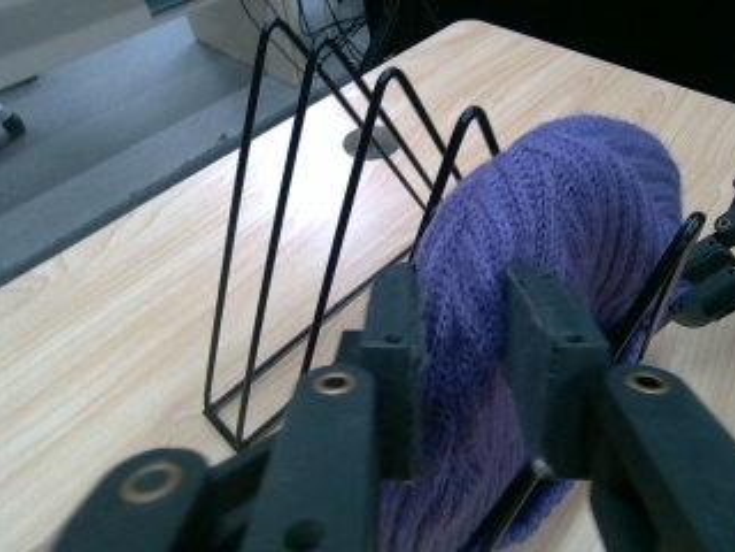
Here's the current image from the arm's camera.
Please report the distance between the lens and the surface at (194, 235). I need it in m. 0.37 meters
Please report the distance between the lens and the surface at (598, 458). I need it in m. 0.07 meters
Please report the distance between the lens and the surface at (194, 192). I need it in m. 0.40 meters
Please report the distance between the lens and the surface at (494, 189). I need it in m. 0.10 meters
Please report the distance between the lens and the surface at (322, 189). I need it in m. 0.39 meters
Please report the distance between the lens and the surface at (122, 180). I need it in m. 1.36 meters
